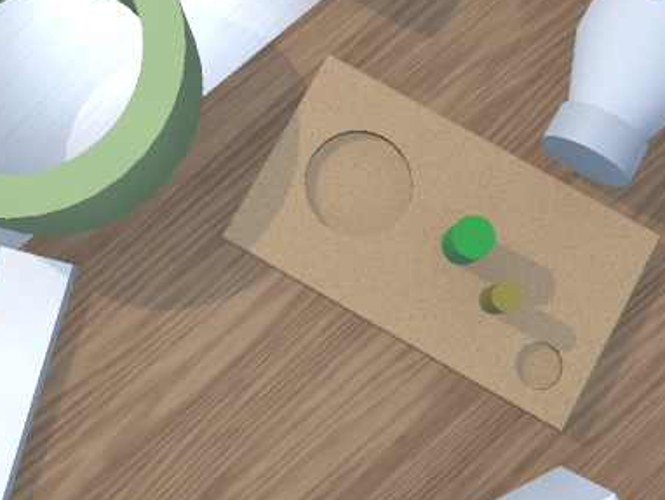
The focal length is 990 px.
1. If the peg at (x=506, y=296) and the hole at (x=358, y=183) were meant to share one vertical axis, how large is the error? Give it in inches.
2.3 in
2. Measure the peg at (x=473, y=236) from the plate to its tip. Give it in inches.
1.0 in
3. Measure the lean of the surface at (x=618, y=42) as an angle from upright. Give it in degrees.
52°
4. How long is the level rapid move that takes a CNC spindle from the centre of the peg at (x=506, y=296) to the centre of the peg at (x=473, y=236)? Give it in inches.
0.8 in
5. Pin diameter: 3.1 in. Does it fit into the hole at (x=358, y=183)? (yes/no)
no
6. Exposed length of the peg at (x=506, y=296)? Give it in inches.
0.9 in
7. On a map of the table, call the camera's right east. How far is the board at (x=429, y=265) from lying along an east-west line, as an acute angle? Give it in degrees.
30°
